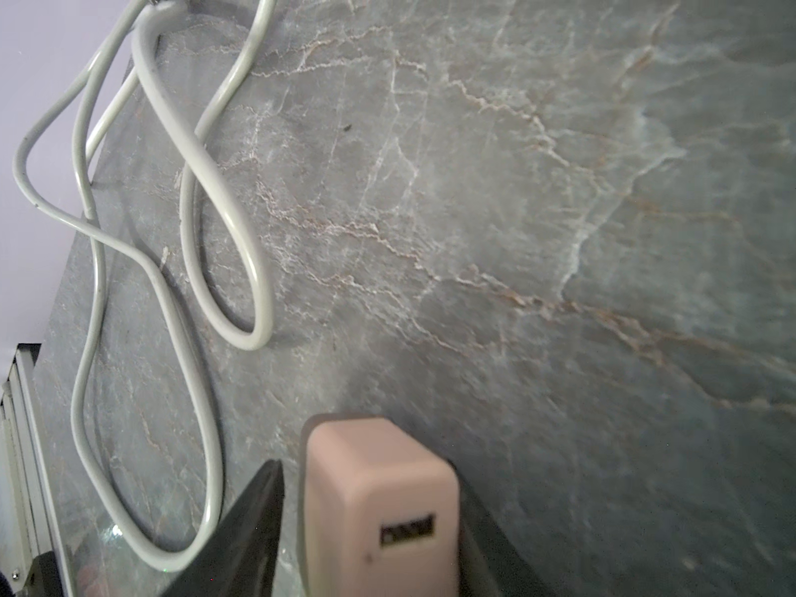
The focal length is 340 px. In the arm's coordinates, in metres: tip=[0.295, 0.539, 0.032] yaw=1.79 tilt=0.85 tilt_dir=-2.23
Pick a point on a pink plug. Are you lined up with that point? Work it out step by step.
Pink plug: at (378, 512)
Spot straight below the gripper: (353, 479)
Gap right in the image ≈ 0.023 m
Gap up in the image ≈ 0.005 m, after correcting for the viewing angle (in raw pixels, the point is below the landing spot)
Image right, in the arm's axes = (cos(yaw), sin(yaw)) = (cos(1.79), sin(1.79)) = (-0.217, 0.976)
Image up, in the arm's axes = (-sin(yaw), cos(yaw)) = (-0.976, -0.217)
Move = gap right × image right + gap up × image up = 0.023 × (-0.217, 0.976) + 0.005 × (-0.976, -0.217) = (-0.010, 0.021) m
Goal = tip + move = (0.295, 0.539) + (-0.010, 0.021) = (0.285, 0.560) m
Distance to move = √((-0.010)² + 0.021²) = 0.023 m
Lined up (within 0.02 m)? 0.023 ≥ 0.02, so no
